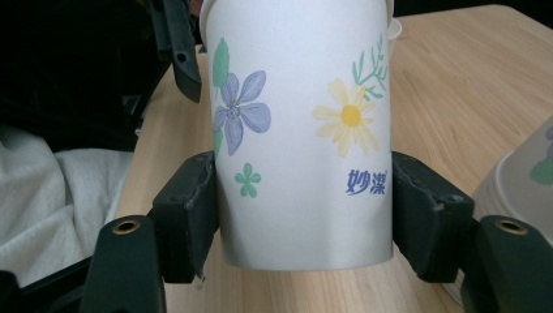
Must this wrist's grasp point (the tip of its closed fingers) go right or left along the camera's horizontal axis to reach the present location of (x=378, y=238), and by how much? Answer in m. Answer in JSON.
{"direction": "right", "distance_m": 0.019}

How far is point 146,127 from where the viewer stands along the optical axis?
1.134ft

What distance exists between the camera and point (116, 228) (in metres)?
0.06

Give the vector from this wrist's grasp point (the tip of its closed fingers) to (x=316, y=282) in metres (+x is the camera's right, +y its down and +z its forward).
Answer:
(0.021, 0.084, 0.096)

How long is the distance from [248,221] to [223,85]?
38 millimetres

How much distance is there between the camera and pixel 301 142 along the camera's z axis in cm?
7.1

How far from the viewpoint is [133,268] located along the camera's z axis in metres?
0.05

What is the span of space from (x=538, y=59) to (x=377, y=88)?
0.45 m

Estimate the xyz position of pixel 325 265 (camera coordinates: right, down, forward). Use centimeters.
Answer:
(1.3, 2.7, 7.1)

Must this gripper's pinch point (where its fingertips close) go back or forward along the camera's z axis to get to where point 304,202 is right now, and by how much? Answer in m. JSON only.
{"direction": "back", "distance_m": 0.041}

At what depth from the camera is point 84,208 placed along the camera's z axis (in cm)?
27.8

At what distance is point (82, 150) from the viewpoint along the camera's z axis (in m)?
0.33

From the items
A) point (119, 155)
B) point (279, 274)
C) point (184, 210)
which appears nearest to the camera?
point (184, 210)

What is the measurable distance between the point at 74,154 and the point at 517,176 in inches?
15.40

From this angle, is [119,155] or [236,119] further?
[119,155]

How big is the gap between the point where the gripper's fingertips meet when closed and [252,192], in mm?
40

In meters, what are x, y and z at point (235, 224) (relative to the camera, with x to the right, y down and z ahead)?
(-0.011, 0.019, 0.079)

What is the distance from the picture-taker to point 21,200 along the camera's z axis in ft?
0.80

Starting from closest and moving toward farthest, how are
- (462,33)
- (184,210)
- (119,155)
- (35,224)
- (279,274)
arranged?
(184,210), (279,274), (35,224), (119,155), (462,33)

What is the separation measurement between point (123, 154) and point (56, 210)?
94 millimetres

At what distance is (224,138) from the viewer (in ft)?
0.26

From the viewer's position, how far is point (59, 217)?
10.00 inches

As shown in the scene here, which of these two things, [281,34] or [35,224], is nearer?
[281,34]

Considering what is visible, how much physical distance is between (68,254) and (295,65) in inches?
10.25

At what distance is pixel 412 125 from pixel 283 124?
281 mm

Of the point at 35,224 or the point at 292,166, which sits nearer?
the point at 292,166

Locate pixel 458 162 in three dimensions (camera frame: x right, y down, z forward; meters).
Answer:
(0.177, 0.005, 0.271)
